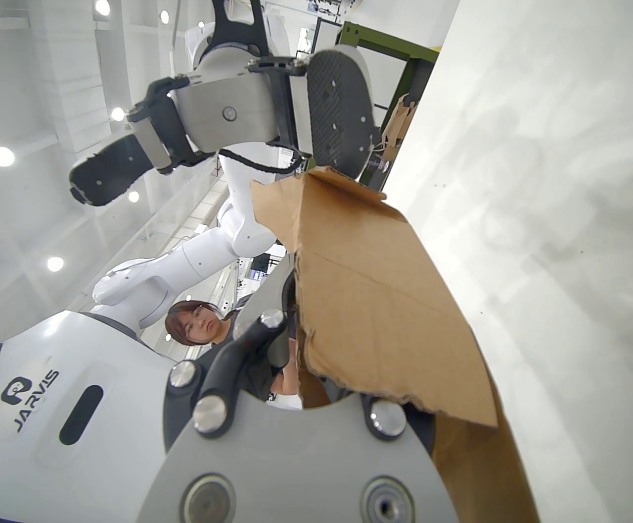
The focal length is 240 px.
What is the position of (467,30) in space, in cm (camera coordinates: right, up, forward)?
(24.8, 33.7, 33.1)

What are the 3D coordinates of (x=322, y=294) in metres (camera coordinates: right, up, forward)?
(0.004, -0.014, 0.072)

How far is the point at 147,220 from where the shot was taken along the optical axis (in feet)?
16.59

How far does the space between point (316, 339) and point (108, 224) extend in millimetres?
5535

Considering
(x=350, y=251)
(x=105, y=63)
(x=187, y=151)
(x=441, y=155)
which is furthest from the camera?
(x=105, y=63)

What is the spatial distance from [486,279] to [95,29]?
557.3 centimetres

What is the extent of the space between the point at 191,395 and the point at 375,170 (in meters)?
1.17

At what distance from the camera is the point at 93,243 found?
395.8 centimetres

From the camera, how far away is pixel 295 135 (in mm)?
135

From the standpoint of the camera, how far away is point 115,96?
372.7 cm

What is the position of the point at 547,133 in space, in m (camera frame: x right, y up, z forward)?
(0.231, 0.109, 0.204)

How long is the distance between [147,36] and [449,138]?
589.2cm

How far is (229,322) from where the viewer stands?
3.382 ft

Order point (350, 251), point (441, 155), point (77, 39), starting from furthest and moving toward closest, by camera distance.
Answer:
point (77, 39) → point (441, 155) → point (350, 251)

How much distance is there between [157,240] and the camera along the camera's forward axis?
5278mm

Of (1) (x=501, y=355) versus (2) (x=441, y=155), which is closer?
(1) (x=501, y=355)

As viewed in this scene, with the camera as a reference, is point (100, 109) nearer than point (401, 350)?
No

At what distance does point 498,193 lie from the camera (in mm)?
255

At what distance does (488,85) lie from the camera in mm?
286

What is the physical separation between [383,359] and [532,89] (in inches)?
13.15

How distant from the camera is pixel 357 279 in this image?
0.08 meters

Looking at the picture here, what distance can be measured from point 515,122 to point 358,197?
0.26m

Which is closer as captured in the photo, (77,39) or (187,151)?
(187,151)
